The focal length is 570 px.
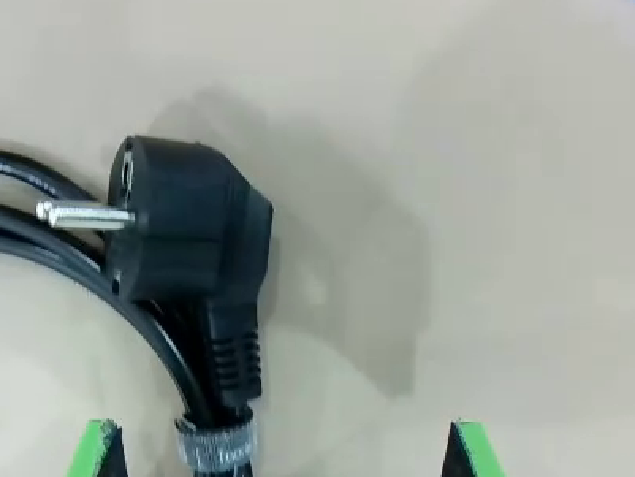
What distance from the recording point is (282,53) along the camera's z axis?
0.144 metres

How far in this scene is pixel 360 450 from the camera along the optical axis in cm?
16.6

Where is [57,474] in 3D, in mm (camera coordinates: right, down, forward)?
(-82, 74, 157)

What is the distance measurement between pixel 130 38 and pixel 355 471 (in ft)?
0.464

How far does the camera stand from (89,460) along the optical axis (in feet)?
0.363

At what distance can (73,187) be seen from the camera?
0.466 feet

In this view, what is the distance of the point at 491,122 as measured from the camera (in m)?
0.153

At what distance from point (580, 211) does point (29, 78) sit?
0.161 meters

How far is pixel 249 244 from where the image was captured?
0.427 ft

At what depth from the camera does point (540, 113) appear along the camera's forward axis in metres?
0.154

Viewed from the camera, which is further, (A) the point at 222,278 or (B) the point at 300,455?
(B) the point at 300,455

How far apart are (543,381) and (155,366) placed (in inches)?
4.70

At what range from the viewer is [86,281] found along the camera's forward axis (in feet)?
0.464

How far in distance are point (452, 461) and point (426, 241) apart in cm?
6.0

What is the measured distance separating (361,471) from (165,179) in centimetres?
10.8

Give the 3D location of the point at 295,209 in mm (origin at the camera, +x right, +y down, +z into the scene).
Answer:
(-6, -8, 151)

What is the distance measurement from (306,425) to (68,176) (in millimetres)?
98

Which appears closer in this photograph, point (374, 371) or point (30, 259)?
point (30, 259)

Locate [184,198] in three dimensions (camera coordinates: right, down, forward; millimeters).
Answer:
(-28, -9, 118)

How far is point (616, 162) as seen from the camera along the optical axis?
0.159 m
